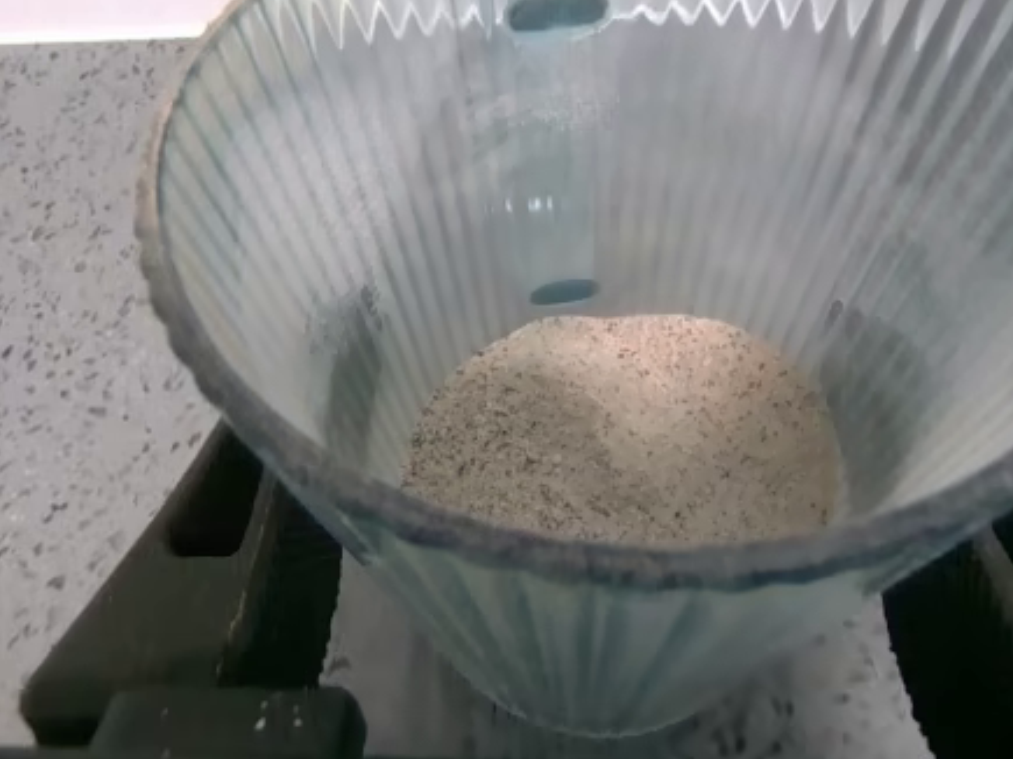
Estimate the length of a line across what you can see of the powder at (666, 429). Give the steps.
Actual size: about 8.4 cm
Endpoints: (415, 429), (832, 429)
Size in the image = 832 - 415 = 417 px
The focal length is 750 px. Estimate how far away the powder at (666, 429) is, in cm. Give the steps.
Distance from the camera = focal length * actual size / size in the image = 750 * 8.4 / 417 = 15.1 cm
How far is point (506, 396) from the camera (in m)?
0.162
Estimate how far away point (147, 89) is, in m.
0.254
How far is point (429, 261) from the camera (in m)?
0.140
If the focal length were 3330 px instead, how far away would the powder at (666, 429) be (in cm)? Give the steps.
Distance from the camera = focal length * actual size / size in the image = 3330 * 8.4 / 417 = 67.1 cm
